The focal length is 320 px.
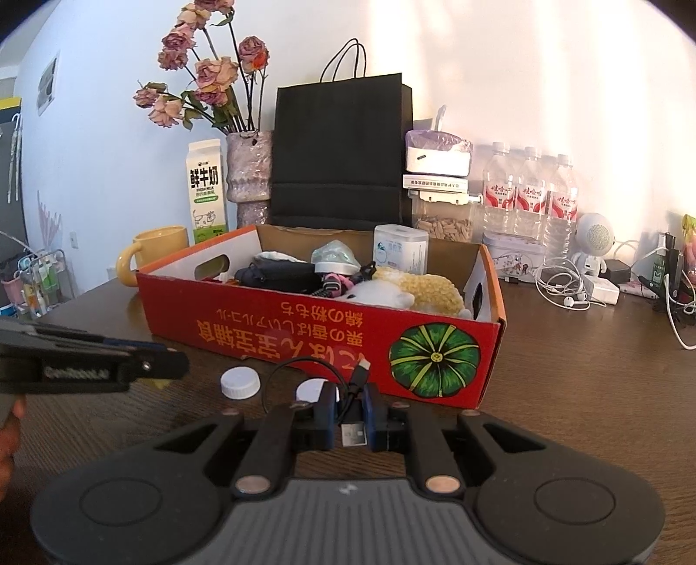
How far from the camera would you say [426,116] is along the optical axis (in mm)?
536

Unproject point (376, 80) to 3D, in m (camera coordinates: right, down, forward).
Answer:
(0.045, -0.391, 0.439)

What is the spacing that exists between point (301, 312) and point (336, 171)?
0.399 m

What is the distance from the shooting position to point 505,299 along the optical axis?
407 mm

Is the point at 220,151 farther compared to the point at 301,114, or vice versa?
the point at 220,151

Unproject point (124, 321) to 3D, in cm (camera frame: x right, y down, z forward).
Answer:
(-28.5, 1.0, 33.7)

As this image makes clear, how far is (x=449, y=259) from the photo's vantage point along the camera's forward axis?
39.8 cm

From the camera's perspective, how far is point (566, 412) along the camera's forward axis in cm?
20.4

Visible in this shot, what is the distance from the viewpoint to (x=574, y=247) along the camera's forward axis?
0.501 m

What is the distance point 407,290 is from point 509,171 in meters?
0.411

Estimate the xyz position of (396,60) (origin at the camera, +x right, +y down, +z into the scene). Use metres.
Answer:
(0.094, -0.511, 0.500)

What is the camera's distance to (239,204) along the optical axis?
63.1 cm

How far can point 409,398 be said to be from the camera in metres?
0.227

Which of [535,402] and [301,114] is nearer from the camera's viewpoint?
[535,402]

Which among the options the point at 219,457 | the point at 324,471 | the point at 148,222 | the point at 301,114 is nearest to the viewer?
the point at 219,457

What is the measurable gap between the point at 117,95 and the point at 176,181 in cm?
53.1

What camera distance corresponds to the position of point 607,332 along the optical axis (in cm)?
31.9

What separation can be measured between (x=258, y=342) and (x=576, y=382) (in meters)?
0.281

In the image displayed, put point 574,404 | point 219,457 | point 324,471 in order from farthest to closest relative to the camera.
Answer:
1. point 574,404
2. point 324,471
3. point 219,457

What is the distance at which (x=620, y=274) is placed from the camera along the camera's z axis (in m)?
0.459

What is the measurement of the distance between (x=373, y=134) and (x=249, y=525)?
554 mm

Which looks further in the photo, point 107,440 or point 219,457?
point 107,440

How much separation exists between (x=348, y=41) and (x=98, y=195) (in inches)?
45.50
